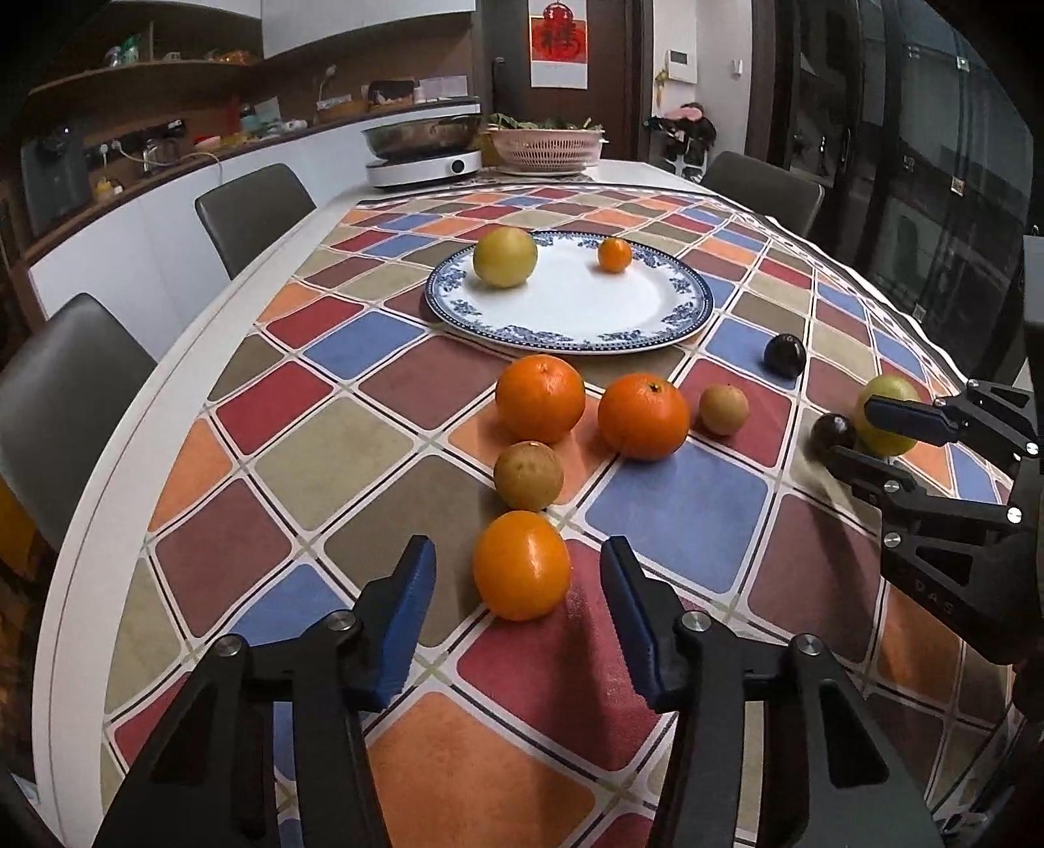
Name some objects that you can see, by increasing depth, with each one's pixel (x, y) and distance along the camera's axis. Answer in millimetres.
- orange fruit: [521, 566], 117 mm
- orange fruit: [641, 416], 158 mm
- orange fruit: [541, 398], 165 mm
- dark purple grape: [785, 355], 209 mm
- blue and white plate: [568, 303], 273 mm
- orange fruit: [614, 254], 300 mm
- gray chair: [795, 201], 544 mm
- gray chair: [242, 216], 588 mm
- metal frying pan: [415, 139], 591 mm
- pink plastic basket: [525, 151], 627 mm
- white induction cooker: [385, 175], 630 mm

